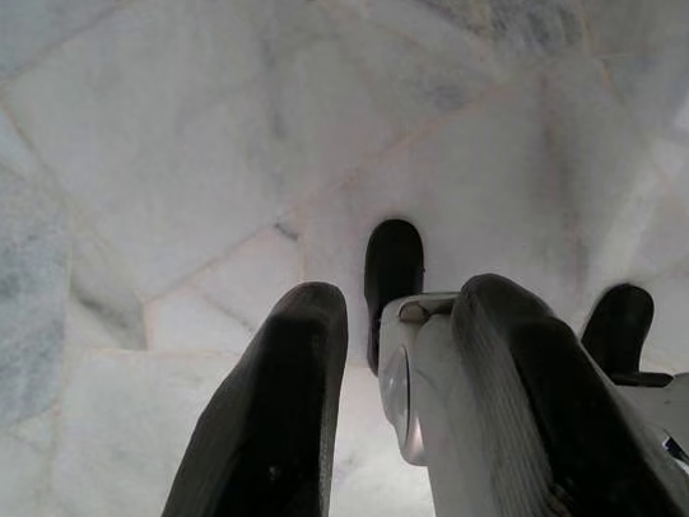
Question: At what distance from the camera does the point at 428,9 appear?
1) 632 millimetres
2) 2235 millimetres
3) 1189 millimetres
Answer: 1

Question: At what distance from the camera does the marble floor seen at 143,125 appear?
1) 651 millimetres
2) 942 millimetres
Answer: 1

Question: At what distance from the camera does the point at 573,189 appear?
1) 650 millimetres
2) 949 millimetres
3) 1386 millimetres
Answer: 1

Question: At what distance from the camera does the point at 279,63 appear?
1) 322 millimetres
2) 2559 millimetres
3) 643 millimetres
4) 1283 millimetres
Answer: 3

Question: At what distance from the camera does the point at 441,246 appear?
1) 124 millimetres
2) 217 millimetres
3) 657 millimetres
4) 377 millimetres
Answer: 3

Question: At what distance from the camera does the point at 101,392 appear?
1) 683 millimetres
2) 331 millimetres
3) 475 millimetres
Answer: 1

